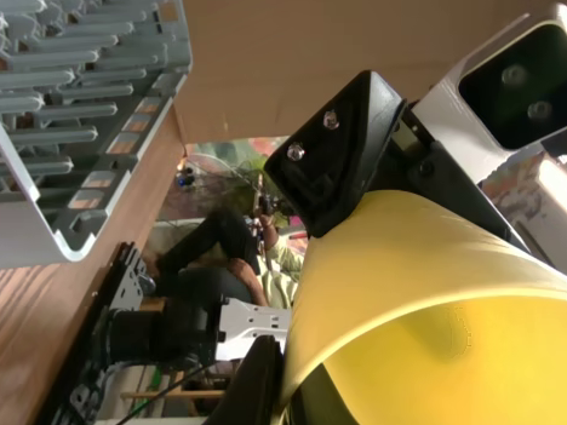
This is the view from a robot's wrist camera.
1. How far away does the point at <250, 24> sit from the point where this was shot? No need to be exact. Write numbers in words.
seventy-three centimetres
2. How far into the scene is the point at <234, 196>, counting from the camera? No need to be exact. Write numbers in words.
two hundred fifty-two centimetres
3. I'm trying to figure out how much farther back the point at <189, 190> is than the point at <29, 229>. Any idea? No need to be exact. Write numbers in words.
two hundred thirty-three centimetres
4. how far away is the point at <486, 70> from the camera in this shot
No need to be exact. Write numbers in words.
seventeen centimetres
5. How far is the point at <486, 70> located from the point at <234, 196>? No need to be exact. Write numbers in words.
two hundred thirty-nine centimetres
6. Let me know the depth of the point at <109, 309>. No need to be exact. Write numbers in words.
forty-nine centimetres
